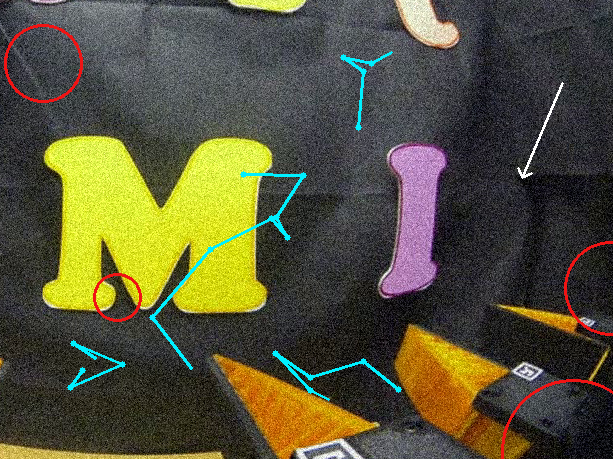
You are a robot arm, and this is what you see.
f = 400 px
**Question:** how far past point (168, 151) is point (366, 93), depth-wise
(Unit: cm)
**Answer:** Just about 13.8 centimeters.

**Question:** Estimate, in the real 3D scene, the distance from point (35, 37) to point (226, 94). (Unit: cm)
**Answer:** Around 31.8 centimeters, point to point.

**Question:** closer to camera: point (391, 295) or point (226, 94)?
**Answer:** Point (226, 94) sits closer.

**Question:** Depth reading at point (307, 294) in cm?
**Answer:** Its depth is about 63.5 centimeters.

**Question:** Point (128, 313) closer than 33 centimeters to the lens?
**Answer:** No

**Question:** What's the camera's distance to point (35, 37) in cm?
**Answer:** The camera is 40.7 centimeters from point (35, 37).

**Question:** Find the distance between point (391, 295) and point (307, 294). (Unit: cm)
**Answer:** I'd say 17.5 centimeters.

